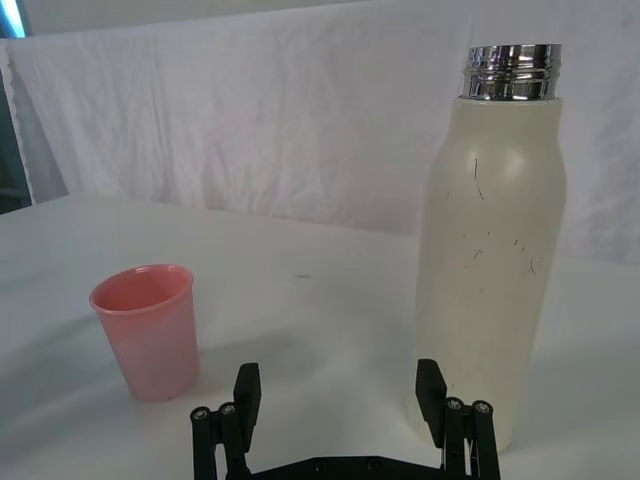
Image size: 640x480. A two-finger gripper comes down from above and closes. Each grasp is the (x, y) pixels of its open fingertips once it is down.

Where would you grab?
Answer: [[84, 340], [212, 303]]

